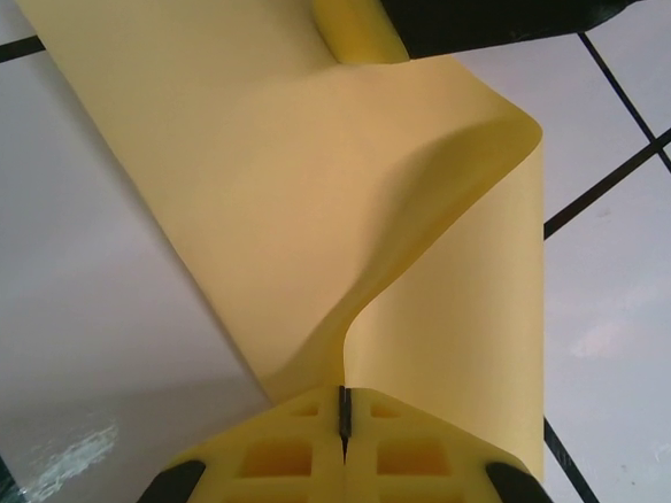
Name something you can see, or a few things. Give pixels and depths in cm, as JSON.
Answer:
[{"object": "sheet", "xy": [319, 199], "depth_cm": 11.0}]

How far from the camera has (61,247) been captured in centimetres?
9.1

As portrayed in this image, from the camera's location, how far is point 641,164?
15.0cm

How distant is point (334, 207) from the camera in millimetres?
110

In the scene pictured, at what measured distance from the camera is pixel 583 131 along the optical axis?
0.476 feet

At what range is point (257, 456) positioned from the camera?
0.234 feet

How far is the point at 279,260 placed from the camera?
0.339 feet

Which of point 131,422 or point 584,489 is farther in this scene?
point 584,489

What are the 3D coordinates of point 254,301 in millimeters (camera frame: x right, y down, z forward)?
(-18, 11, 100)

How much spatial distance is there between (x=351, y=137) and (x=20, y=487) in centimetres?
10.0

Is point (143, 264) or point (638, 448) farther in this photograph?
point (638, 448)

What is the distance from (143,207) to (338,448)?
65 millimetres

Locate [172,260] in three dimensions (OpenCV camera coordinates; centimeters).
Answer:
(-3.5, 0.2, 9.8)

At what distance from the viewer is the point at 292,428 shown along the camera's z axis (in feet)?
0.24

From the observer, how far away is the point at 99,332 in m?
0.09

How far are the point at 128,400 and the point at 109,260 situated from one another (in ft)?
0.09

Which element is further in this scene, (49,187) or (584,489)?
(584,489)

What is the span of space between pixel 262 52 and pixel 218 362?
7.7 cm
